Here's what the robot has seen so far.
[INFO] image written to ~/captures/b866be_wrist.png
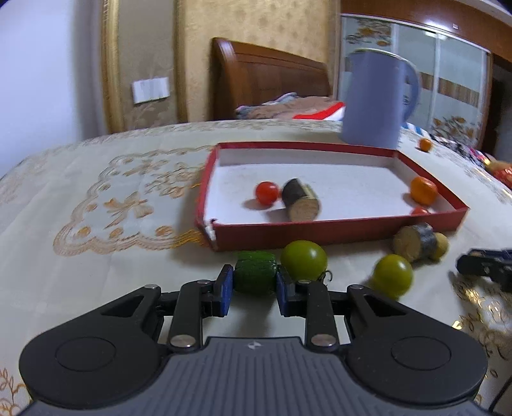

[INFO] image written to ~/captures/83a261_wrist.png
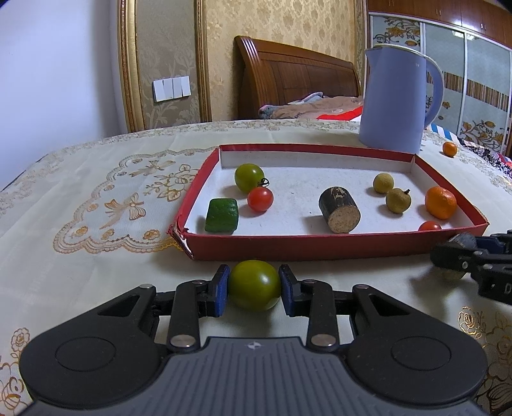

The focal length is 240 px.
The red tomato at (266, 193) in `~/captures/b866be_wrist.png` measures 2.8 cm across.
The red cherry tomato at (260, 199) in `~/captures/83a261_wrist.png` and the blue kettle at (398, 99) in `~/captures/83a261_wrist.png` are 37.7 cm apart.
